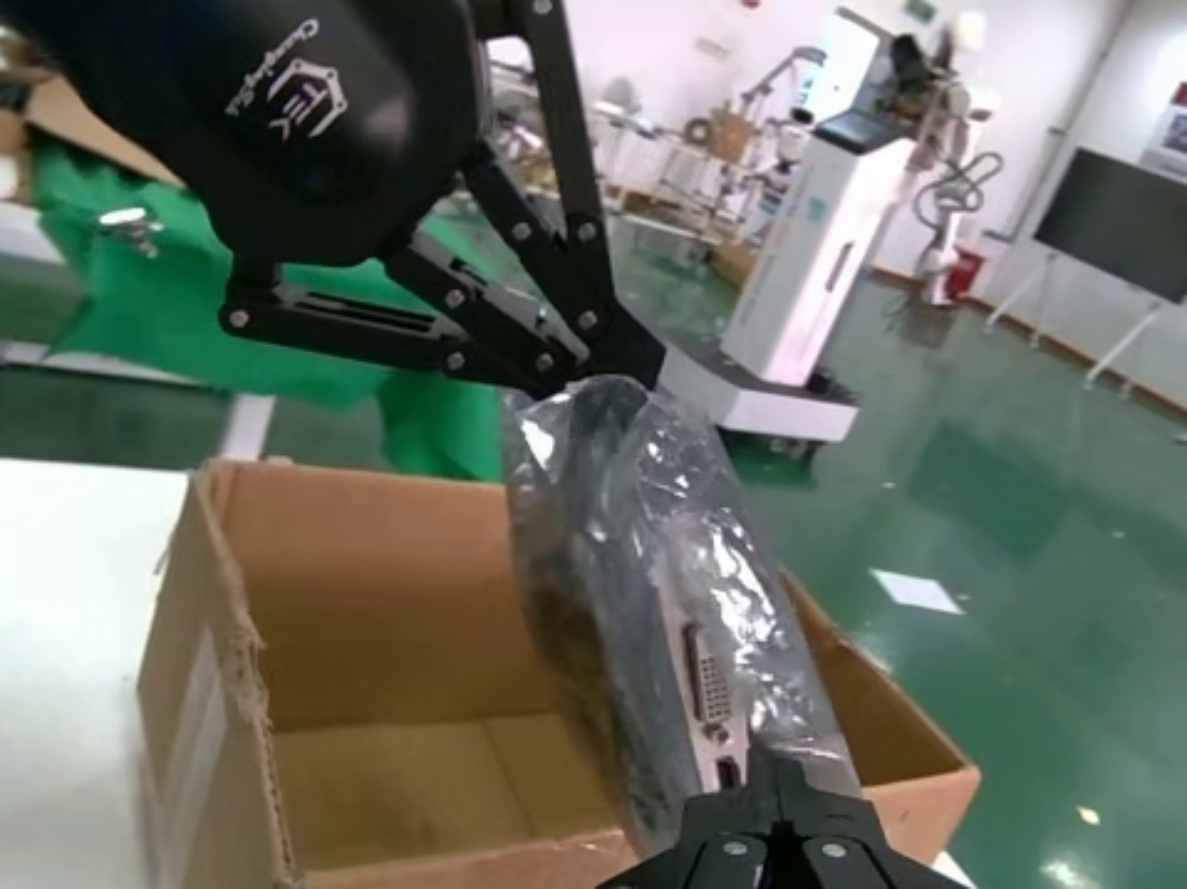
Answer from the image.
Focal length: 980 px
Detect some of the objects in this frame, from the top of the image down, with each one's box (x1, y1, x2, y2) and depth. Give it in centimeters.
1. cardboard box: [711, 109, 756, 163]; 584.5 cm
2. black display screen: [815, 109, 907, 156]; 311.6 cm
3. metal rack: [649, 134, 758, 240]; 603.6 cm
4. green cloth: [35, 141, 501, 480]; 118.6 cm
5. cardboard box: [711, 243, 761, 290]; 579.8 cm

